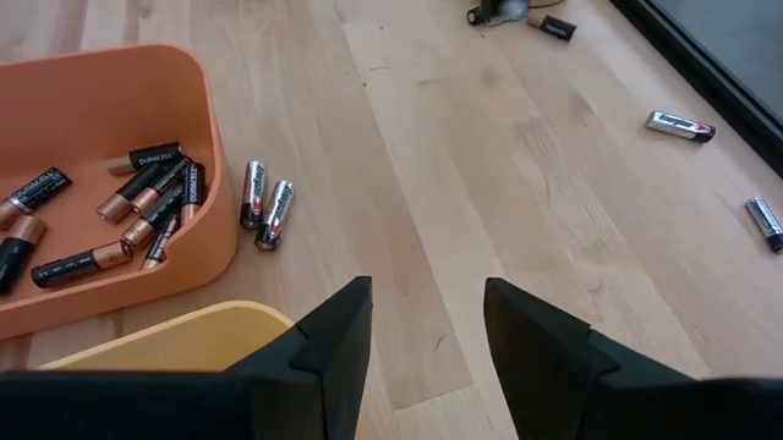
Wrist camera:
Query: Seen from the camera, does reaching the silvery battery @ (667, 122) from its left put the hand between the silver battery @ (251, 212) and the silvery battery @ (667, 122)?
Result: Yes
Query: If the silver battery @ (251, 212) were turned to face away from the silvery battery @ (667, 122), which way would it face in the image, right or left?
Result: Left
